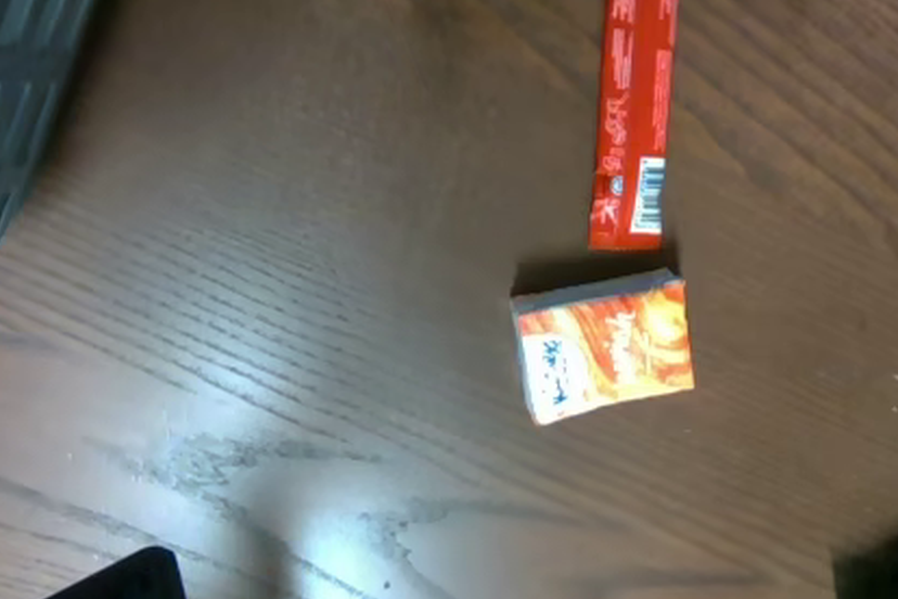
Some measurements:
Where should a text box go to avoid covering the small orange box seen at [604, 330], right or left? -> left
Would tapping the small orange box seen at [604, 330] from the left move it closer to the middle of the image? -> no
